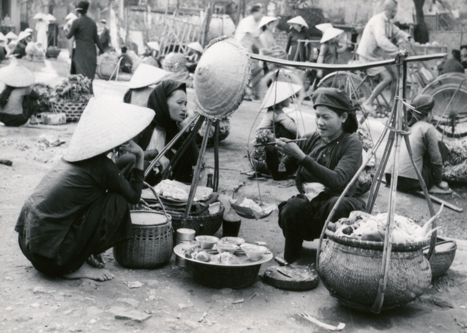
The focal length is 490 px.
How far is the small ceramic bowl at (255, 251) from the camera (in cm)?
300.4
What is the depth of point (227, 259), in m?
2.965
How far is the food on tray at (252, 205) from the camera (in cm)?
414.1
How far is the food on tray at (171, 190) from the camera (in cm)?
379.1
